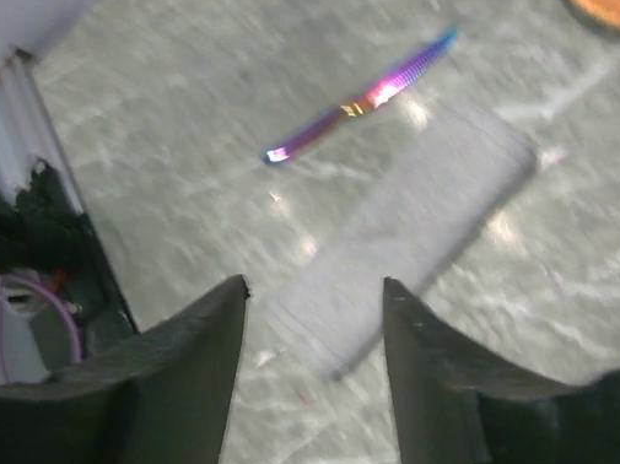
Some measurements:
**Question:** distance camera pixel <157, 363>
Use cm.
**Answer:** approximately 8 centimeters

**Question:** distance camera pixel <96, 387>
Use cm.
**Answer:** approximately 7 centimeters

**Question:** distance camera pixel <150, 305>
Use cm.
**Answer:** approximately 51 centimeters

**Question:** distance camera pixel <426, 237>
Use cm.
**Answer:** approximately 39 centimeters

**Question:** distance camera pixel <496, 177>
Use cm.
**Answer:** approximately 39 centimeters

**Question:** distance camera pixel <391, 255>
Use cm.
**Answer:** approximately 39 centimeters

